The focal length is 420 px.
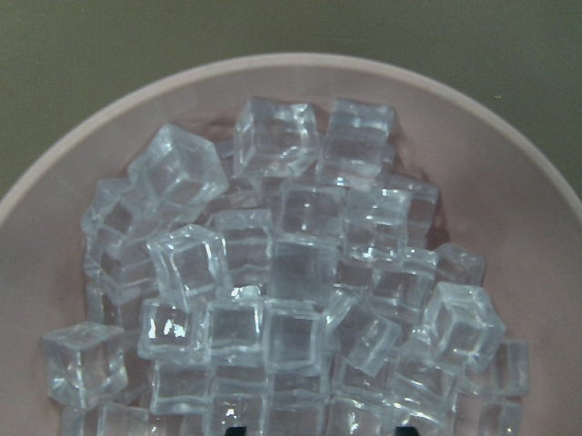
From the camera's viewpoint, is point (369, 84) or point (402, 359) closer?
point (369, 84)

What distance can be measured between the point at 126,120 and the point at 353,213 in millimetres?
80

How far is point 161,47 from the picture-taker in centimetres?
20.7

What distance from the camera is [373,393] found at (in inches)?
6.33

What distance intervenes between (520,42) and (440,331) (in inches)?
6.43

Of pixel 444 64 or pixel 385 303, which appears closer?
pixel 385 303

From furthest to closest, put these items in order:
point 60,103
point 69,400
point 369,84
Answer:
point 60,103
point 69,400
point 369,84

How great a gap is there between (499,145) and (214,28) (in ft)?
0.49

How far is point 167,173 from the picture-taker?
13.1 centimetres

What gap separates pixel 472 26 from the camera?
0.22 m

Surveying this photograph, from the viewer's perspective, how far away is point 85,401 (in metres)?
0.14

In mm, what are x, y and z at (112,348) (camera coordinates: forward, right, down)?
(153, -65, 46)

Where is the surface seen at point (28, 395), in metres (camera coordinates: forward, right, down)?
(0.141, -0.088, 0.059)

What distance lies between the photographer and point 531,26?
0.22 m

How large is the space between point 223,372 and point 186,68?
144 mm

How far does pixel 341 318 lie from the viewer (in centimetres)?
15.5

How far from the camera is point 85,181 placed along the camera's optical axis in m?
0.13

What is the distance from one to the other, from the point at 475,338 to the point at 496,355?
1.9cm

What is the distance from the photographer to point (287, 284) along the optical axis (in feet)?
0.50

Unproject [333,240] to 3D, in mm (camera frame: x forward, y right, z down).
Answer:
(153, 15, 7)

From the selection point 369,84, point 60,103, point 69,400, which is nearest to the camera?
point 369,84

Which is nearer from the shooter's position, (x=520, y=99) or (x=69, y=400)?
(x=69, y=400)

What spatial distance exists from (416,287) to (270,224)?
6.0 cm
